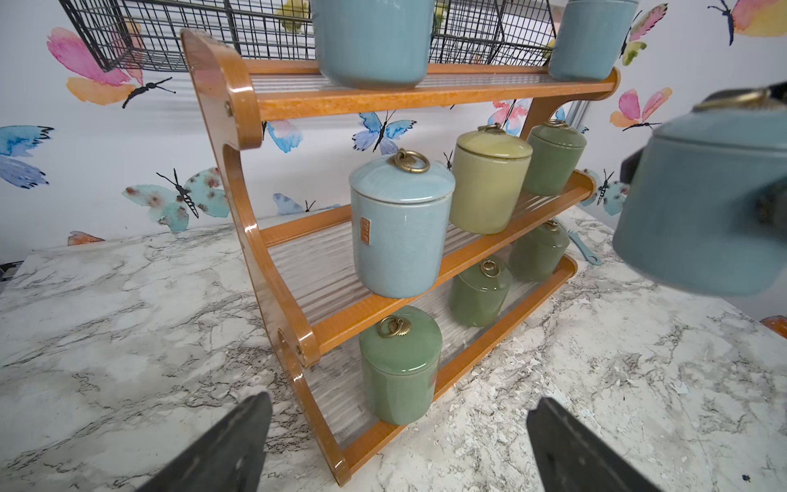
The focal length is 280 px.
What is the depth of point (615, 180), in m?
0.72
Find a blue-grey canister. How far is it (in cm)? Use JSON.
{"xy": [400, 190], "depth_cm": 17.8}
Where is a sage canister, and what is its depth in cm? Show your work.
Position in the image: (403, 342)
Edge pixels: (361, 369), (438, 362)
Apparent span = sqrt((438 - 361)^2 + (369 - 362)^2) = 77 px
True span ≈ 6.9 cm
Depth = focal length * true span / apparent span = 280 * 6.9 / 77 = 25.1 cm
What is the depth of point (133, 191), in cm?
43.3
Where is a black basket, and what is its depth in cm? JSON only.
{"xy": [146, 46], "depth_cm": 34.7}
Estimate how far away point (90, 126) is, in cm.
37.2
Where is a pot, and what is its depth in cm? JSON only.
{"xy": [701, 234], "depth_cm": 13.9}
